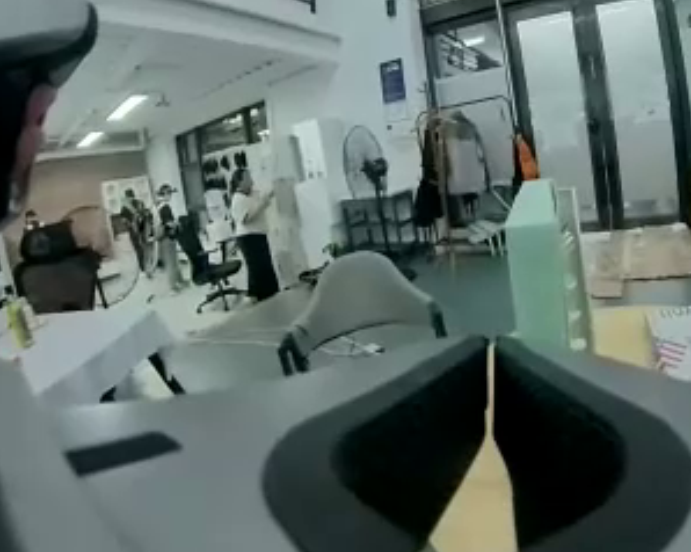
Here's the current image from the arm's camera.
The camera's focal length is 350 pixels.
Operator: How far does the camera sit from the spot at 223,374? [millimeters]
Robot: 2503 mm
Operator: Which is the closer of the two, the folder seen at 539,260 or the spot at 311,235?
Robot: the folder seen at 539,260
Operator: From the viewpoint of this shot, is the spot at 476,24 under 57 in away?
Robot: nope
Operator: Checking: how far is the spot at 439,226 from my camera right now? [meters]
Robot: 3.379 m
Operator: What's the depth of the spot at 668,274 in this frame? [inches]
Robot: 63.8 in
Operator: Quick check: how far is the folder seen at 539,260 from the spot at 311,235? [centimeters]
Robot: 385.7 cm
